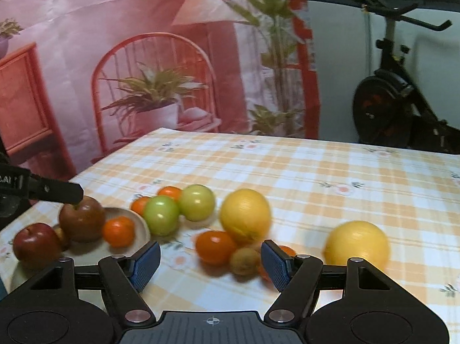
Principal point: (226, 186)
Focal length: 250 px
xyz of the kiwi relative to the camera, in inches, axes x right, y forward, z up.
(1.2, 8.4, -2.7)
